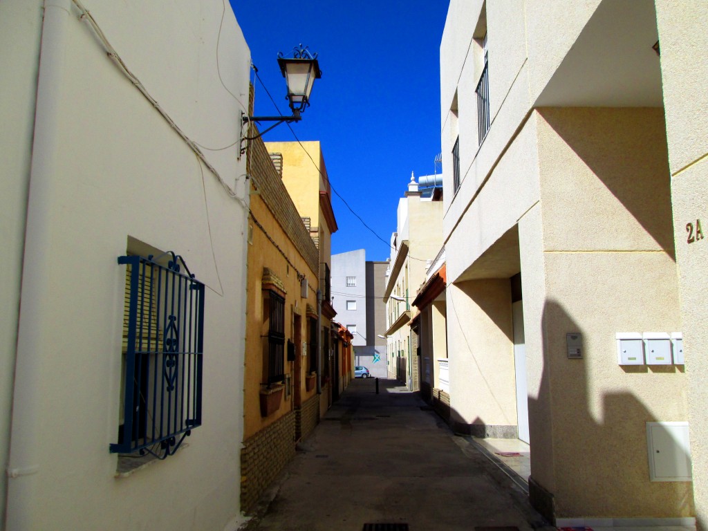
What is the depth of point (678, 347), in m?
5.188
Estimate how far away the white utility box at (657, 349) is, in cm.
515.6
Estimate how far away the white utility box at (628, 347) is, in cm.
516.0
